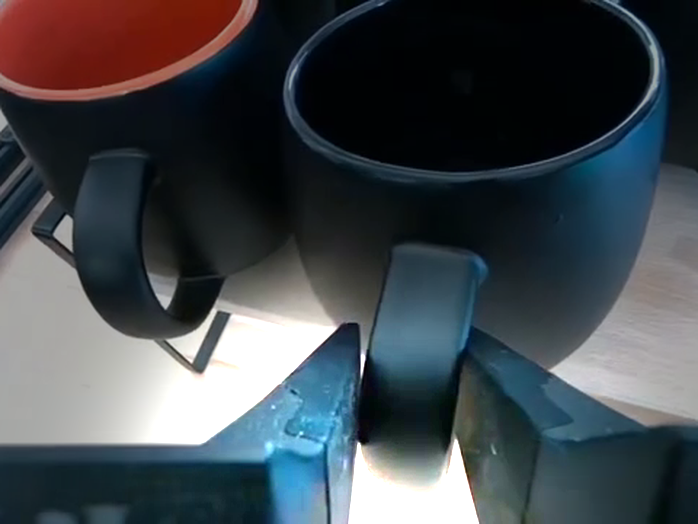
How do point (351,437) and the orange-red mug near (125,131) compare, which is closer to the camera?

Point (351,437)

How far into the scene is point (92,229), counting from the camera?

11.9 centimeters

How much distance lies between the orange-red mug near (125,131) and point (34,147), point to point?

3.2 centimeters

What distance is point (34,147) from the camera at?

13.4 centimeters

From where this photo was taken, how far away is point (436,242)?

9.8 centimeters

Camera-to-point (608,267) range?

11.0 centimeters

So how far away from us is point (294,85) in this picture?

11.6 centimeters

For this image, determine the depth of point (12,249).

45.0 centimeters

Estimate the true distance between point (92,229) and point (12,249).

41.8 centimeters

